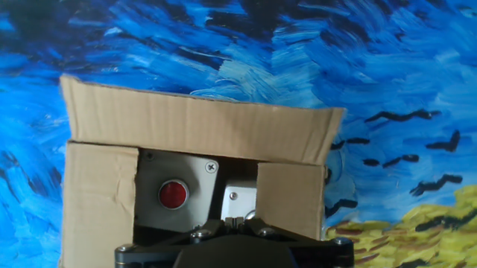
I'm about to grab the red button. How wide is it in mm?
26mm

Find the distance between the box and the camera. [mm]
253mm

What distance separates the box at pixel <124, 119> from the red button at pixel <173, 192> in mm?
92mm

